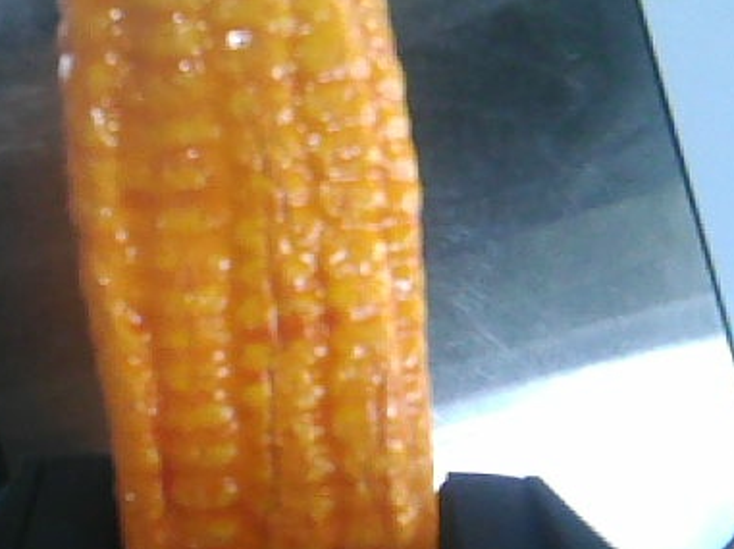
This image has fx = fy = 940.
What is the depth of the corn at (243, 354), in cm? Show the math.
Actual size ≈ 3.2 cm
Edge pixels: (98, 365), (425, 341)
Size in pixels = √((425 − 98)² + (365 − 341)²) = 328 px
Depth = focal length × actual size ÷ size in pixels = 940 × 3.2 ÷ 328 = 9.2 cm
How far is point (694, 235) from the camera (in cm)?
18.5
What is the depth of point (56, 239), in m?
0.144
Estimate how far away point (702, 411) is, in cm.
18.3
